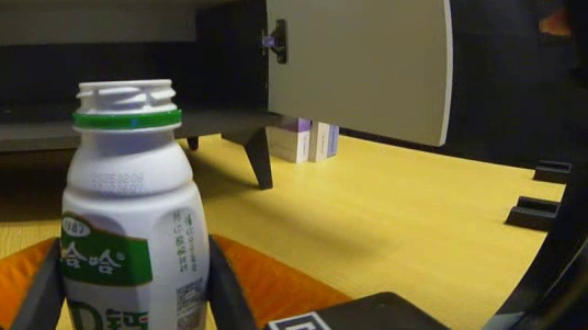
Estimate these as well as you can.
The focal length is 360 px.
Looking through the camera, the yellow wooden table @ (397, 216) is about 48.2 centimeters away.
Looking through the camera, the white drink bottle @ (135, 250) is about 10.3 centimeters away.
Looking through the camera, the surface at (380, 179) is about 61.2 centimeters away.
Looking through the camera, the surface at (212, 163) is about 61.6 centimeters away.
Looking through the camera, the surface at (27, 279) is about 9.3 centimeters away.
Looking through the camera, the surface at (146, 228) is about 10.4 centimeters away.
